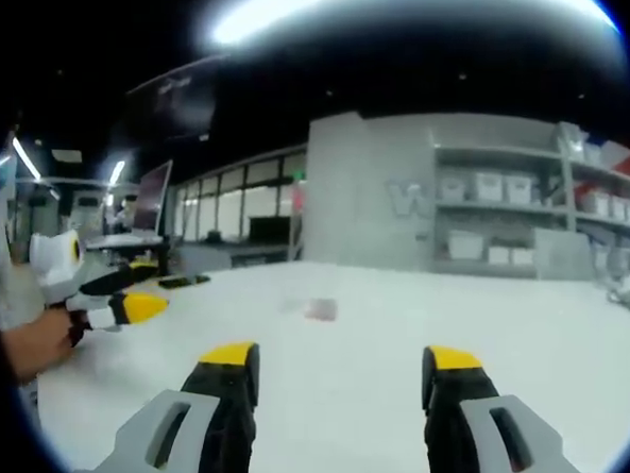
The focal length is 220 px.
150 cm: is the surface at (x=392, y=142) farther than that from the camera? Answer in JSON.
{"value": true}
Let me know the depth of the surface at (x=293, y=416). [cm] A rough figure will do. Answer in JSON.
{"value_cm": 15}
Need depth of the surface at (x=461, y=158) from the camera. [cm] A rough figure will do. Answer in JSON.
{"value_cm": 193}
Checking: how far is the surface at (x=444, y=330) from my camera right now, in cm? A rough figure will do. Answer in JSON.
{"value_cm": 32}
